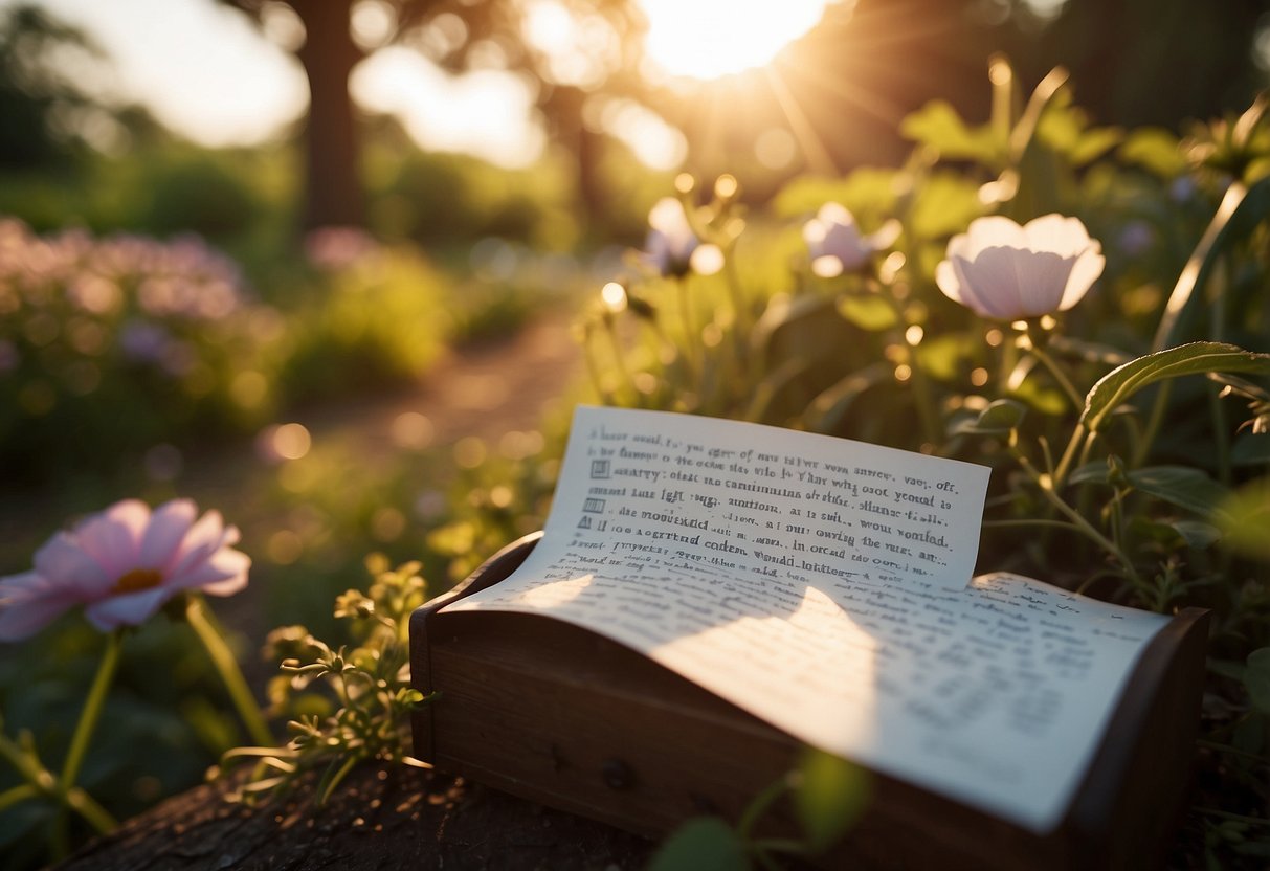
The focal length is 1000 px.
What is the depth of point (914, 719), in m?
0.265
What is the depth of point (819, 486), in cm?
36.7
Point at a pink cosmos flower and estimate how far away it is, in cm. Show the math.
Position in the image: (1020, 267)
Edge pixels: (935, 274), (1104, 258)
Apparent size = sqrt((1104 - 935)^2 + (274 - 258)^2) = 170 px
Actual size ≈ 6.1 cm
Depth = focal length * actual size / apparent size = 1000 * 6.1 / 170 = 35.9 cm
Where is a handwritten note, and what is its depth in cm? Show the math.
Position in the image: (833, 601)
Edge pixels: (559, 484), (1103, 717)
Apparent size = sqrt((1103 - 559)^2 + (717 - 484)^2) = 592 px
Actual size ≈ 19.6 cm
Depth = focal length * actual size / apparent size = 1000 * 19.6 / 592 = 33.1 cm
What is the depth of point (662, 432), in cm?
39.9
